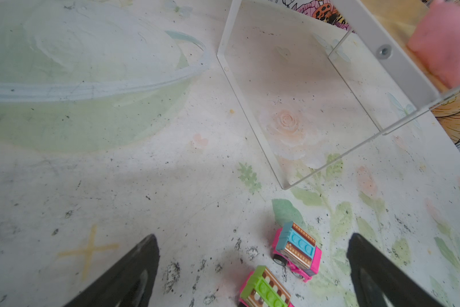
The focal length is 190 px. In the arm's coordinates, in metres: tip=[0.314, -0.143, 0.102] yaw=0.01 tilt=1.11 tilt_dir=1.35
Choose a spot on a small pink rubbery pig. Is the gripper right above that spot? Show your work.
Small pink rubbery pig: at (457, 46)
Where the gripper would land: (209, 261)
Gap right in the image ≈ 0.082 m
Gap up in the image ≈ 0.082 m
Image right, in the arm's axes = (cos(yaw), sin(yaw)) = (cos(0.01), sin(0.01)) = (1.000, 0.010)
Image up, in the arm's axes = (-sin(yaw), cos(yaw)) = (-0.010, 1.000)
Move = gap right * image right + gap up * image up = 0.082 * (1.000, 0.010) + 0.082 * (-0.010, 1.000) = (0.081, 0.083) m
Goal = tip + move = (0.314, -0.143) + (0.081, 0.083) = (0.395, -0.060) m
Distance to move = sqrt(0.081^2 + 0.083^2) = 0.116 m
Lined up (within 0.02 m)? 0.116 >= 0.02, so no
